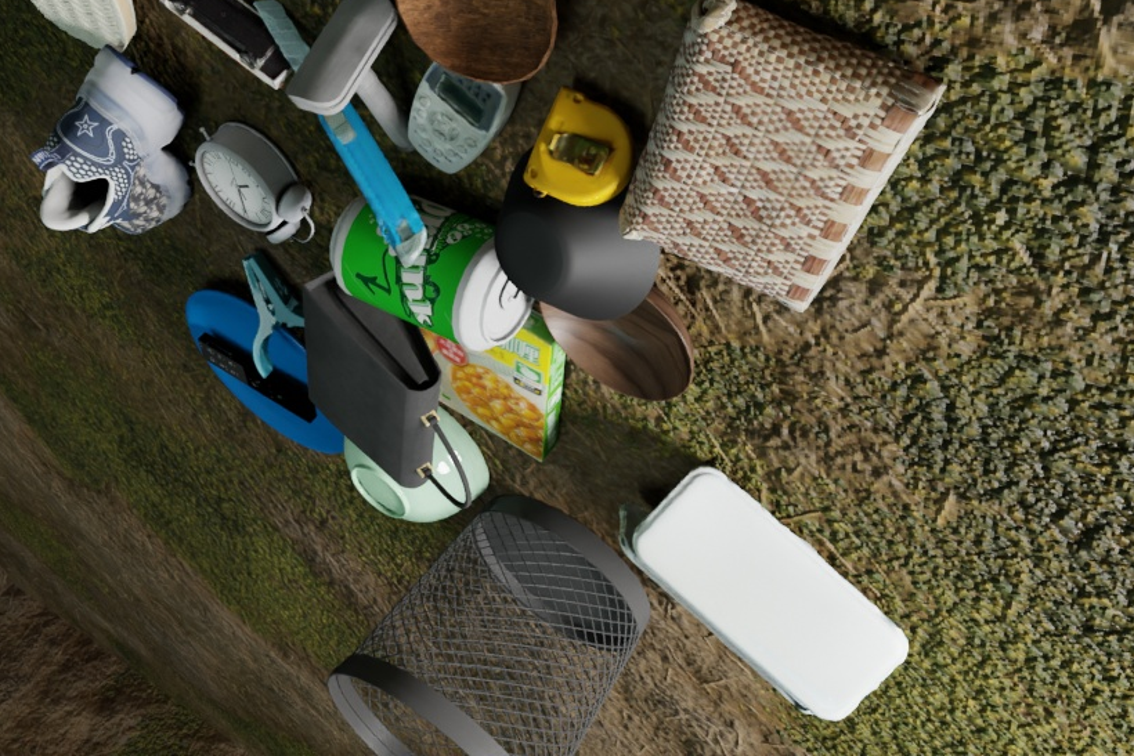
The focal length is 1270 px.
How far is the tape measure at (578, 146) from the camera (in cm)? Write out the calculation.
Edges: (606, 106), (562, 202)
Real size ≈ 6.3 cm
Size in the image = √((606 - 562)² + (202 - 106)²) = 106 px
Distance from the camera = focal length · real size / size in the image = 1270 · 6.3 / 106 = 75.5 cm
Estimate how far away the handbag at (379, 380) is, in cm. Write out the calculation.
Edges: (322, 275), (414, 486)
Real size ≈ 19.1 cm
Size in the image = √((414 - 322)² + (486 - 275)²) = 230 px
Distance from the camera = focal length · real size / size in the image = 1270 · 19.1 / 230 = 105.5 cm
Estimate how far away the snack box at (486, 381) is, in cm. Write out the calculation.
Edges: (533, 313), (533, 458)
Real size ≈ 11.7 cm
Size in the image = 458 - 313 = 145 px
Distance from the camera = focal length · real size / size in the image = 1270 · 11.7 / 145 = 102.5 cm
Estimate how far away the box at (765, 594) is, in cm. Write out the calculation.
Edges: (625, 507), (854, 711)
Real size ≈ 23.5 cm
Size in the image = √((854 - 625)² + (711 - 507)²) = 307 px
Distance from the camera = focal length · real size / size in the image = 1270 · 23.5 / 307 = 97.2 cm
